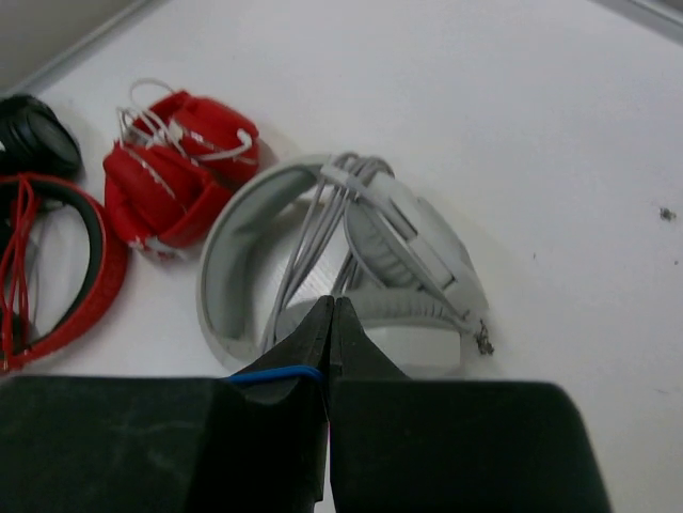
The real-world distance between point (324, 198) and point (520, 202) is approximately 156 millimeters.
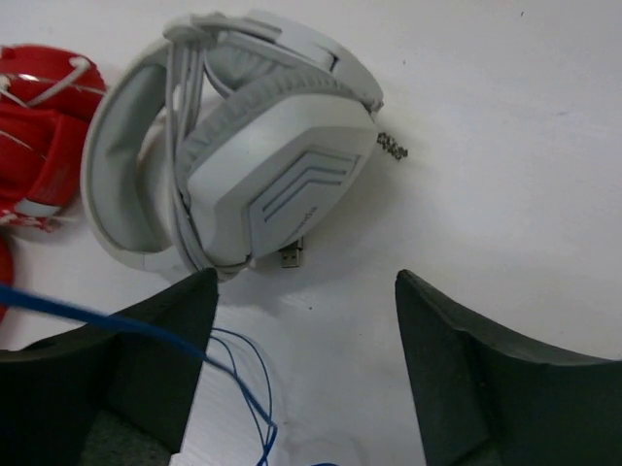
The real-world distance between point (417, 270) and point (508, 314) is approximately 57 millimeters.
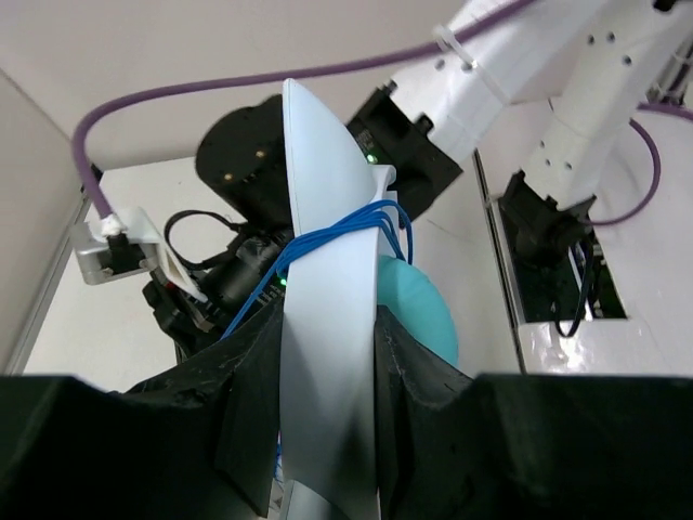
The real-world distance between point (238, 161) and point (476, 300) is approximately 405 millimeters.
